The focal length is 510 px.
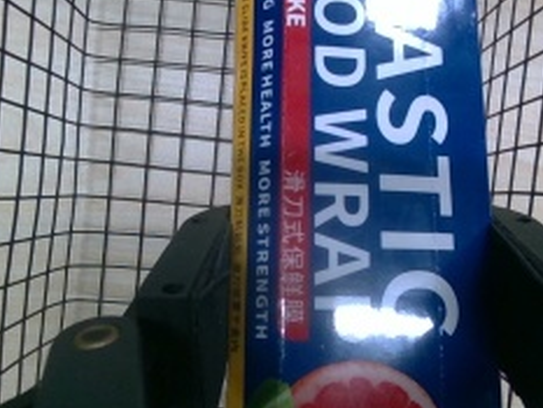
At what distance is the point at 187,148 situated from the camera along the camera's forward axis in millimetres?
196

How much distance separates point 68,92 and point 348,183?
0.148 meters

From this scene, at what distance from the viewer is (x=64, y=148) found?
180 mm

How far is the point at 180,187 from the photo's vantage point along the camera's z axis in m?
0.196

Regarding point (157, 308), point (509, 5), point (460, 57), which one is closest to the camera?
point (157, 308)

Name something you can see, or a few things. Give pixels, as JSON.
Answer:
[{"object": "wire basket", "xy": [24, 166]}]

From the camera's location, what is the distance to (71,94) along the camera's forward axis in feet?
0.640

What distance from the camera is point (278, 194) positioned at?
3.26 inches

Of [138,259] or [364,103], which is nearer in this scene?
[364,103]

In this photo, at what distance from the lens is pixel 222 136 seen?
0.196 m

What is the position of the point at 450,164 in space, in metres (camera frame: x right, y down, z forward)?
(0.031, -0.007, 0.087)

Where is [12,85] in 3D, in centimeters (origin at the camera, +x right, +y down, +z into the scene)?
(-9.7, -4.5, 19.8)

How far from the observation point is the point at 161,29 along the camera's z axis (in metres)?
0.194

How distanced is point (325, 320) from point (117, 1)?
164 mm

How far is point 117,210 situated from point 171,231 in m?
0.021

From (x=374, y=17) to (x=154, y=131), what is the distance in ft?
0.397

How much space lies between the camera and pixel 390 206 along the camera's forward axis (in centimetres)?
8.3

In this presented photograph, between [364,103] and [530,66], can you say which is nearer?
[364,103]
